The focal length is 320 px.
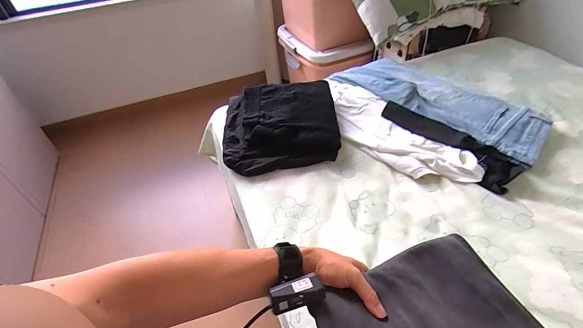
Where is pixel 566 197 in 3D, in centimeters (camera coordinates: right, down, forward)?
(58.8, 7.2, 67.4)

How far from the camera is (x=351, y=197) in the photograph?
70.2 centimetres

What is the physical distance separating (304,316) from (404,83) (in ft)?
2.279

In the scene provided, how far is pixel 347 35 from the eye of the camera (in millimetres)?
1517

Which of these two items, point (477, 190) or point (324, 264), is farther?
point (477, 190)

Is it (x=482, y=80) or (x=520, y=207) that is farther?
(x=482, y=80)

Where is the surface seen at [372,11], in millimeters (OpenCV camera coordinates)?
(292, -551, 1143)

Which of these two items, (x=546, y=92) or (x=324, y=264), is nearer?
(x=324, y=264)

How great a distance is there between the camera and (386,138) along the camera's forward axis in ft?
2.716

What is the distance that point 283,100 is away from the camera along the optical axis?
85.3 centimetres

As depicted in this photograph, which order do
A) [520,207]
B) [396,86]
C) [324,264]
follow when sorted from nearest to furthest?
[324,264] → [520,207] → [396,86]

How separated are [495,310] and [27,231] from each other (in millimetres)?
1830

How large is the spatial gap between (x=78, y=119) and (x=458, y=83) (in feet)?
6.282

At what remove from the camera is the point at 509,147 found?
0.757 metres

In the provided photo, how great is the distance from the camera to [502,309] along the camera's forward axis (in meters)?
0.430

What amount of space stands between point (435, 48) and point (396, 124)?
0.648 metres

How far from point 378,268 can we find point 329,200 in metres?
0.231

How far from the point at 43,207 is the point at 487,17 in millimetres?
2103

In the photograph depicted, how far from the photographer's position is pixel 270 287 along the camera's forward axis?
420 mm

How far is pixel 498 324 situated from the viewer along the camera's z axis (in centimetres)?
42.1

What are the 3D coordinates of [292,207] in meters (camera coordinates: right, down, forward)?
(0.003, 0.094, 0.683)

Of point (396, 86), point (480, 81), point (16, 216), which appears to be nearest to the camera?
point (396, 86)

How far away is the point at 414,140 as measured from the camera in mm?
805
